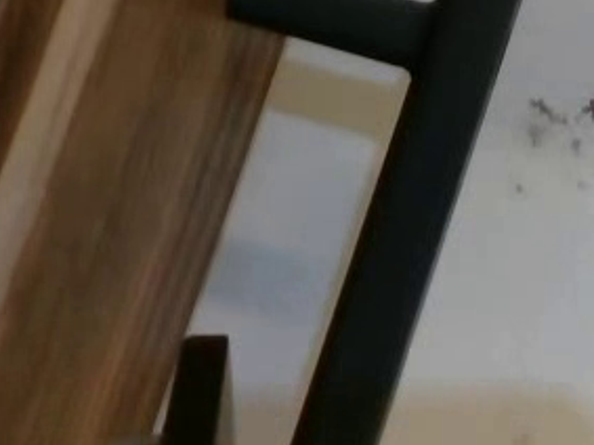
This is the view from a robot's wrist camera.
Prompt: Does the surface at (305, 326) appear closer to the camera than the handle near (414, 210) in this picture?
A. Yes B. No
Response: B

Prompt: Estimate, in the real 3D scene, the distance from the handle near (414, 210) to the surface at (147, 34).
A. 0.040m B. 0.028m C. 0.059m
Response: C

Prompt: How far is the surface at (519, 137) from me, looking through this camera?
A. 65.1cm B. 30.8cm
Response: B

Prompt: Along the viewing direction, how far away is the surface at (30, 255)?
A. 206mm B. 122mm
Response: A

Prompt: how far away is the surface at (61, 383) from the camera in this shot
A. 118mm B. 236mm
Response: B

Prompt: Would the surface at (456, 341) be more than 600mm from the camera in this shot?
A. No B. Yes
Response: A

